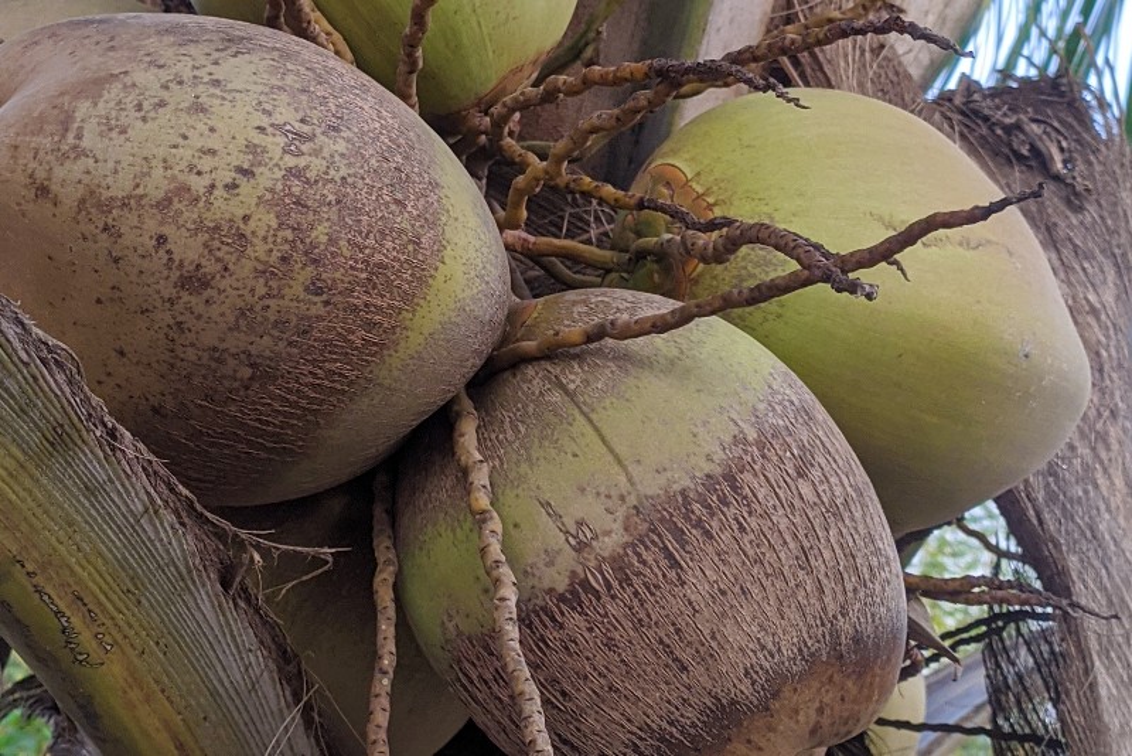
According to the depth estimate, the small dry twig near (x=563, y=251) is 31 in from the camera.
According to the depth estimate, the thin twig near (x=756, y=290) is 26 in from the camera.
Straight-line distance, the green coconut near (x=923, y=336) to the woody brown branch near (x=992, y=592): 6 in.
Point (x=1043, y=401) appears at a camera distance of 30 in.
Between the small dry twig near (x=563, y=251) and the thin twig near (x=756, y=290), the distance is 6 in.
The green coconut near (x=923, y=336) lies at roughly 30 in from the camera.
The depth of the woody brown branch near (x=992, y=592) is 32 in.
